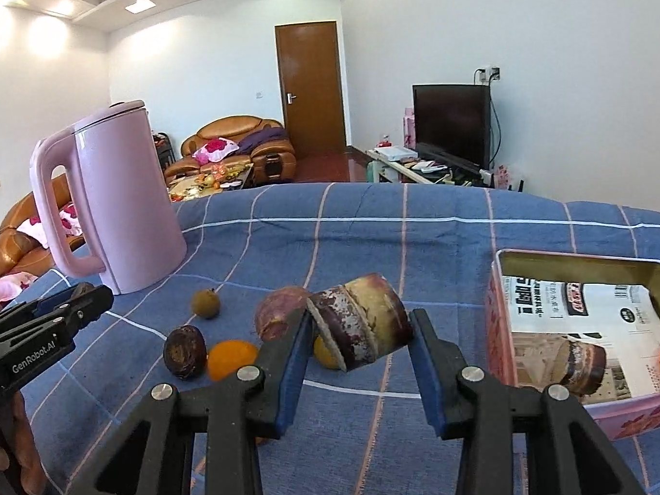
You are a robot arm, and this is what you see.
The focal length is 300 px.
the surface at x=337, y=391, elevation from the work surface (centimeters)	0
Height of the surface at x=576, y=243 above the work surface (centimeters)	4
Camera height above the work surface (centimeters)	17
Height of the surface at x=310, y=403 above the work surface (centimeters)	0
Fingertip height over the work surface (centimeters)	8
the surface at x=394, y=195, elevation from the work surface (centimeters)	6
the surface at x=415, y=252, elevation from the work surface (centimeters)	2
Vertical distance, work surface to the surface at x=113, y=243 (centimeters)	6
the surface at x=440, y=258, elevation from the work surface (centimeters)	2
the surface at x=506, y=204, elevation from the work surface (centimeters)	6
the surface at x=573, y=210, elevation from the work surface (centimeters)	6
